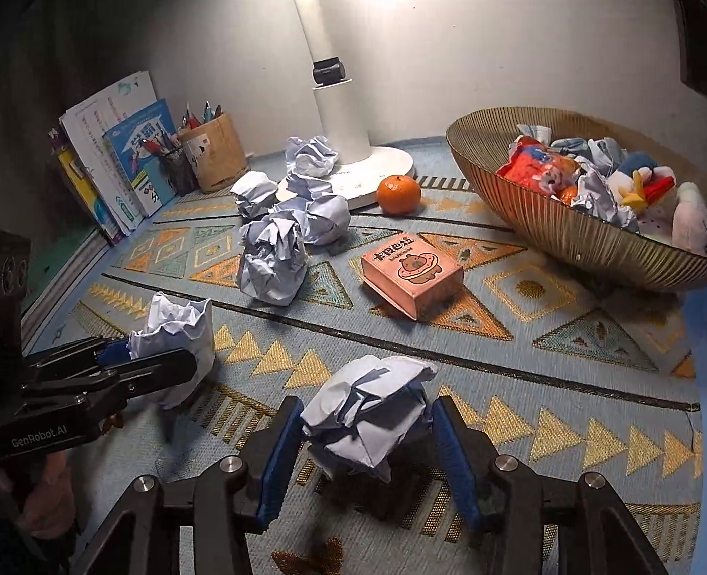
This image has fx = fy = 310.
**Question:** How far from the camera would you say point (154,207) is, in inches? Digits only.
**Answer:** 20.3

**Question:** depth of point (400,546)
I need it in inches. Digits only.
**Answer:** 3.6

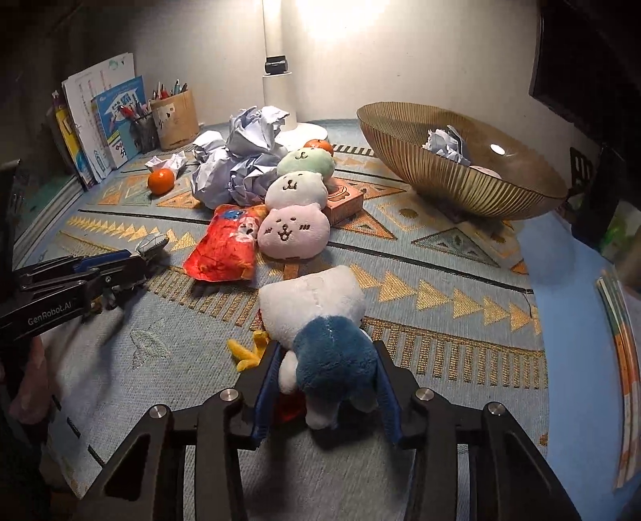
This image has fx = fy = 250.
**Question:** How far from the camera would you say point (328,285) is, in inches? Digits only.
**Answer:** 4.8

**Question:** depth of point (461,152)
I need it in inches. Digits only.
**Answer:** 9.9

